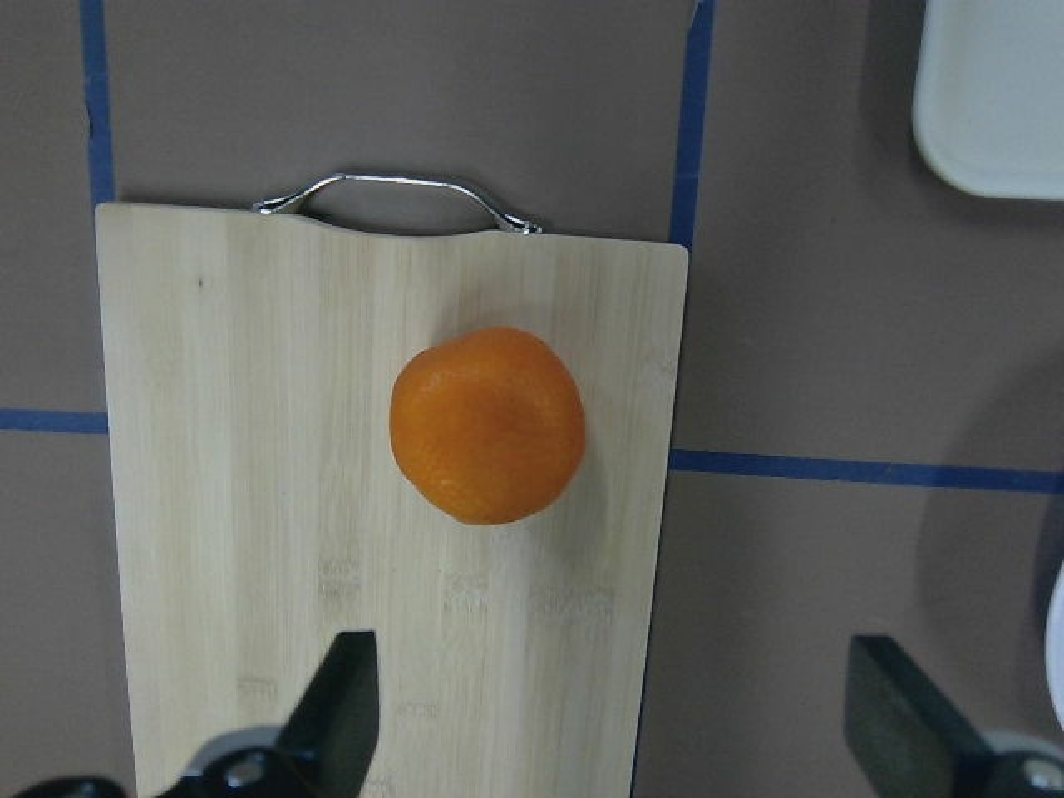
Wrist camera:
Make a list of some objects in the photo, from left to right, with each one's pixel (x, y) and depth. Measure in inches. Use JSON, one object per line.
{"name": "blue tape", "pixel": [10, 419], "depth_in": 11.9}
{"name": "blue tape", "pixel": [93, 45], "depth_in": 10.2}
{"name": "wooden cutting board", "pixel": [265, 512], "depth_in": 11.7}
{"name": "orange fruit", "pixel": [486, 424], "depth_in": 9.4}
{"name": "blue tape", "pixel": [694, 85], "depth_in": 10.0}
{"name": "blue tape", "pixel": [928, 476], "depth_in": 11.6}
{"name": "white plate", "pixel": [988, 112], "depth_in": 9.9}

